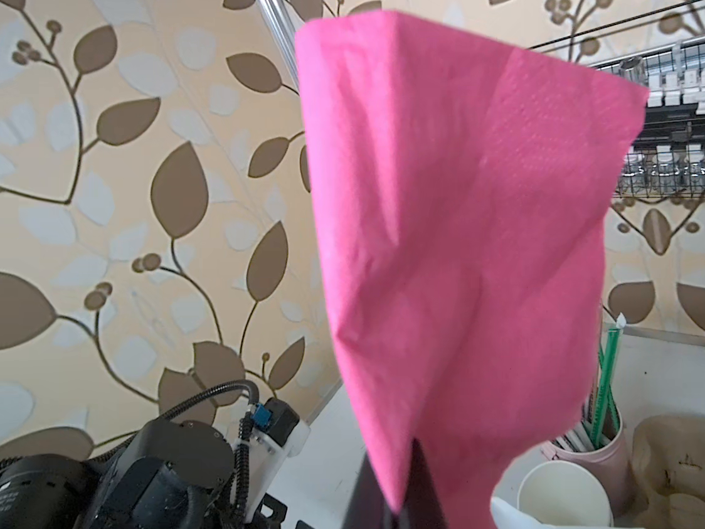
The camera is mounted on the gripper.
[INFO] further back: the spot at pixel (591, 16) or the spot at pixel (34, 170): spot at pixel (34, 170)
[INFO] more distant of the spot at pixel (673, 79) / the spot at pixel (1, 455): spot at pixel (1, 455)
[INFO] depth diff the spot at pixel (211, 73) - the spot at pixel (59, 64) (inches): 5.5
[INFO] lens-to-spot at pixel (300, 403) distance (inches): 38.2
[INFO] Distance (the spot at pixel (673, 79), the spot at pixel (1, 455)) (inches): 36.3
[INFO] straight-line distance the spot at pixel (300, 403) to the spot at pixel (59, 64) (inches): 28.4
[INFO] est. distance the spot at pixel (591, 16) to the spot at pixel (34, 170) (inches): 30.4
